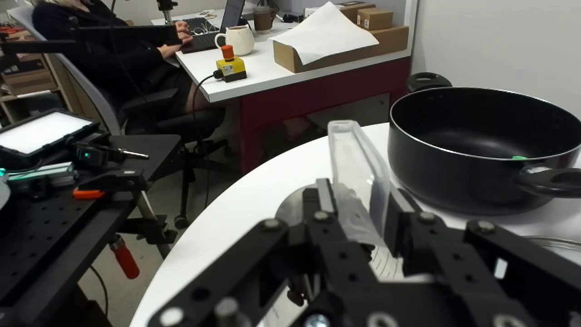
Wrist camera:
sensor-to-spot at pixel (530, 188) distance (m)	0.370
the spot at pixel (67, 92) to the spot at pixel (472, 279) depth separation (m)	2.061
which farther the spot at pixel (288, 109) or the spot at pixel (76, 151)	spot at pixel (288, 109)
the spot at pixel (496, 199) camera depth (m)	0.426
lens-to-spot at pixel (233, 218) distance (m)	0.497
